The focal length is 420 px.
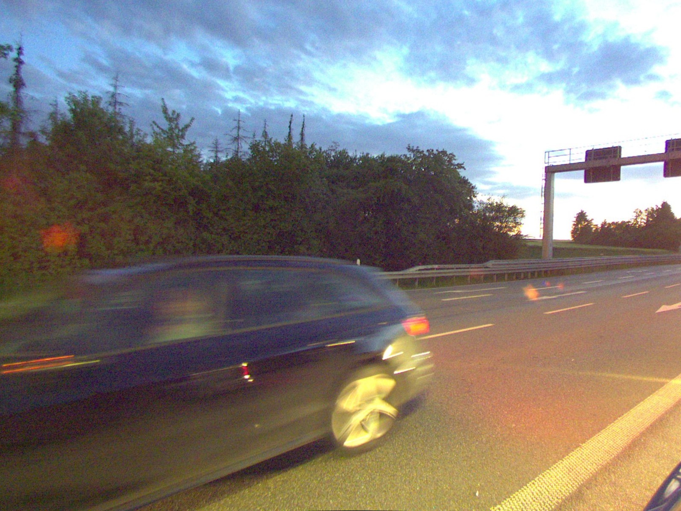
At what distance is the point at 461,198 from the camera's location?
25.5 meters

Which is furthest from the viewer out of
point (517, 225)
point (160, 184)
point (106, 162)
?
point (517, 225)

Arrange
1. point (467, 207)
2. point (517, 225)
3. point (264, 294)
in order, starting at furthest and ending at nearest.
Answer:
point (517, 225), point (467, 207), point (264, 294)

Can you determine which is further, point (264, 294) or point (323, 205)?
point (323, 205)

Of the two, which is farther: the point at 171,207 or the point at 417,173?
the point at 417,173

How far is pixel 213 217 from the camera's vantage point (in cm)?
1826

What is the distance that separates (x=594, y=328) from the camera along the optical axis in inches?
317

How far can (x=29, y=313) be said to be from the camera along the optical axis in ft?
10.2

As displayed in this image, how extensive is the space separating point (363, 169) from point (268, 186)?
319 inches

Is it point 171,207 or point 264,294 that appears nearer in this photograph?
point 264,294

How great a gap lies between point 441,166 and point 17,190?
19.6 metres

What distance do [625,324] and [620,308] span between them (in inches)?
113

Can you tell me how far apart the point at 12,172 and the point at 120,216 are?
11.5 ft

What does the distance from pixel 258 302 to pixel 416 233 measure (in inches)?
852

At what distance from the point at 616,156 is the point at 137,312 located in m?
31.2

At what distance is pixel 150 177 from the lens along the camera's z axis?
1692 centimetres

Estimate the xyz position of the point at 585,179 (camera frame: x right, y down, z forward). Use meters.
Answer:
(17.20, -5.12, 28.87)

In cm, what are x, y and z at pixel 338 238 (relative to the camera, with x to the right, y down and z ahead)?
(-10, -90, 2313)

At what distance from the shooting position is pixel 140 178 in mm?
16989

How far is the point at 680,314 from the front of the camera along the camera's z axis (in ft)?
32.2

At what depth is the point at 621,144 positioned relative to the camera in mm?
26647

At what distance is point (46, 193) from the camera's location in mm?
15474

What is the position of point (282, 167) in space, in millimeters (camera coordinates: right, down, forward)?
(-2515, -3717, 18677)
